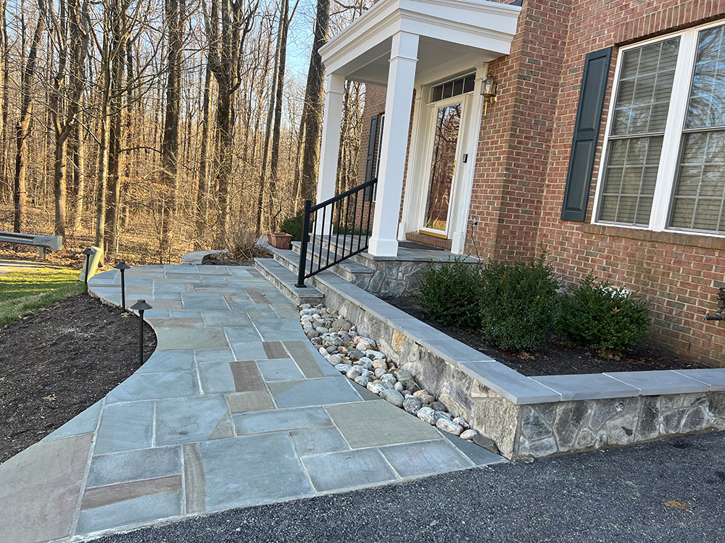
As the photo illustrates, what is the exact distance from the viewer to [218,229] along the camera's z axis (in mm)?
10305

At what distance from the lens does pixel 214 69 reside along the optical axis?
10.0 m

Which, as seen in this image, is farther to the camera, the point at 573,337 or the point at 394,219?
the point at 394,219

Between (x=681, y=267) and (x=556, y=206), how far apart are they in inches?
62.5

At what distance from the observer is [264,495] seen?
6.32 feet

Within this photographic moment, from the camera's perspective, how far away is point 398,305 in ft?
14.7

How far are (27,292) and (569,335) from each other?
642cm

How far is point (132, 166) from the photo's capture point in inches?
470

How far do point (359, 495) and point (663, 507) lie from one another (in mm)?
1346

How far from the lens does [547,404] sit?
2365mm

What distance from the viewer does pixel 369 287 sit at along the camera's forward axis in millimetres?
4836

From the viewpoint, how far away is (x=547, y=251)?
5.18m

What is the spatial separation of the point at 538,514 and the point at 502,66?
15.4 ft

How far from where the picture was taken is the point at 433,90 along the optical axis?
22.0 ft

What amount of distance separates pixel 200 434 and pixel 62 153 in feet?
33.1

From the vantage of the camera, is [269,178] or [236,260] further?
[269,178]

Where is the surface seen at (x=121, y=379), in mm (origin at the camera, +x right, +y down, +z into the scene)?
(-1550, 692, 2998)

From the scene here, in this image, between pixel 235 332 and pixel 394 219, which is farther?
pixel 394 219

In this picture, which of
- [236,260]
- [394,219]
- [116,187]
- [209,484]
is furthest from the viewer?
[116,187]

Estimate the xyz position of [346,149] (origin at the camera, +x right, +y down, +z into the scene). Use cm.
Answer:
(-51, -398, 1521)

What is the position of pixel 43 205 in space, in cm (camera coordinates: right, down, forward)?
(-976, -203, 1425)

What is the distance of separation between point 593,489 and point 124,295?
4094mm

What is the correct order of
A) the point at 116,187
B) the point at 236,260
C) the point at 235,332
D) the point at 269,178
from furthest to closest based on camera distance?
the point at 269,178
the point at 116,187
the point at 236,260
the point at 235,332
